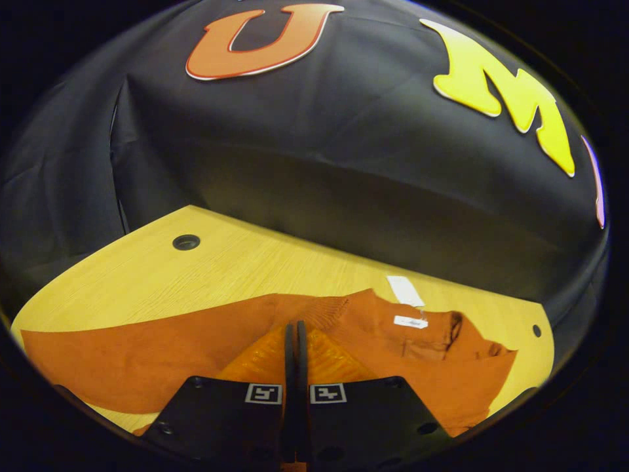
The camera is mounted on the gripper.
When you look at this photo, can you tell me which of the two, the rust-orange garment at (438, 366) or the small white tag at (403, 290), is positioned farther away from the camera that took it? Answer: Probably the small white tag.
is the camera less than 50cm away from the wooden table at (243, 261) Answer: yes
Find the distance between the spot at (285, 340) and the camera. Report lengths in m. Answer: Looks like 0.113m.
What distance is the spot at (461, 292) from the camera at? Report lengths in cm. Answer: The spot at (461, 292) sits about 32.5cm away.
